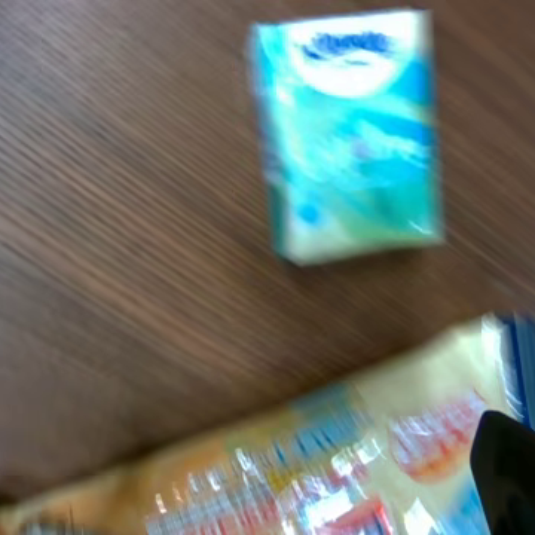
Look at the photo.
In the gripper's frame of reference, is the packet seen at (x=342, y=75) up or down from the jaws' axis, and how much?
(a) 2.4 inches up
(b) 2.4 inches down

(a) 2.4 inches up

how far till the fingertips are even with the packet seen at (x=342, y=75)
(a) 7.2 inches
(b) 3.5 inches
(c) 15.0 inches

(b) 3.5 inches

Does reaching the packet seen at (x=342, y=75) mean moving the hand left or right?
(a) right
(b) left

(a) right

